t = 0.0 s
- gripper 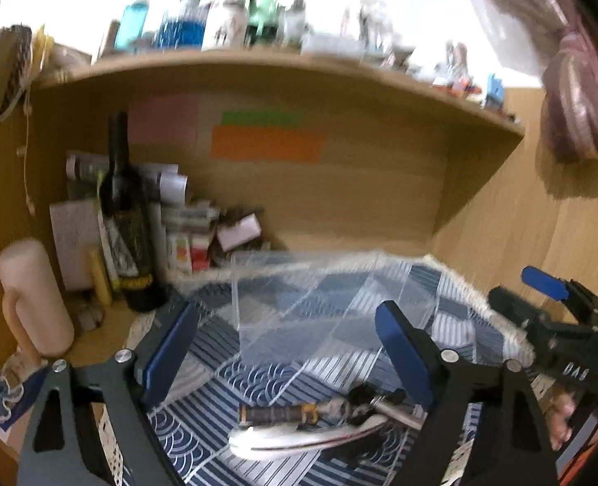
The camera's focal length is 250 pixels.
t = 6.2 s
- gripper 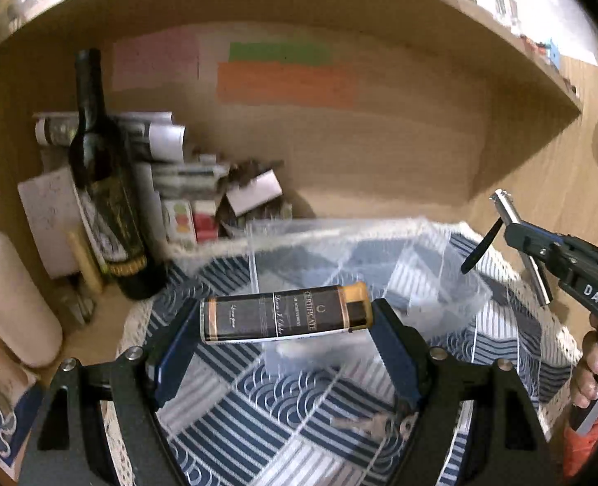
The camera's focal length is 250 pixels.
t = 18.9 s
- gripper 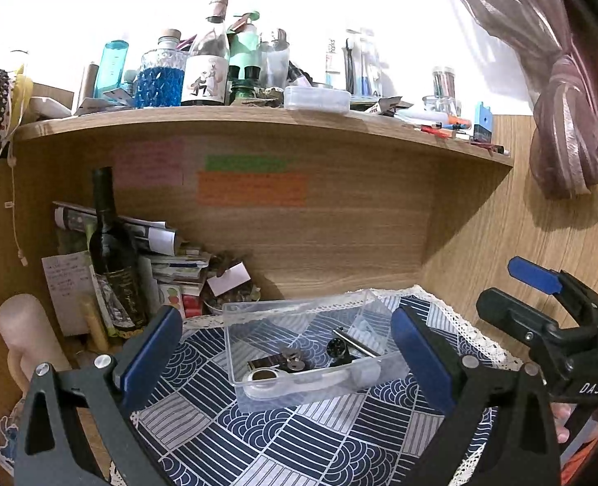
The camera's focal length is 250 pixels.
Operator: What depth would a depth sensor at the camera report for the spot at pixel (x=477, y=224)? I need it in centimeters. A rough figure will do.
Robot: 42
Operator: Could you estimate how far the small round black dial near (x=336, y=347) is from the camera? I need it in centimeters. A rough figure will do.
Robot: 37
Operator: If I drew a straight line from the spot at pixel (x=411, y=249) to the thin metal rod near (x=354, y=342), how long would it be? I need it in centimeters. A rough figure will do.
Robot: 30
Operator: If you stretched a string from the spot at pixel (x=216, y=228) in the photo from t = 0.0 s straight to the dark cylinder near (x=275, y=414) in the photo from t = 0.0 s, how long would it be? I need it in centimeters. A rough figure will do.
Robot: 31
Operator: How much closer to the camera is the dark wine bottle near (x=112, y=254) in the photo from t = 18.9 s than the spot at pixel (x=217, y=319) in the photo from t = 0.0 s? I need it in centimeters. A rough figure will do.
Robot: 7
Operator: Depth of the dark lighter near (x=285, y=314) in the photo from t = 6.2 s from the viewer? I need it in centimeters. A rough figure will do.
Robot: 11
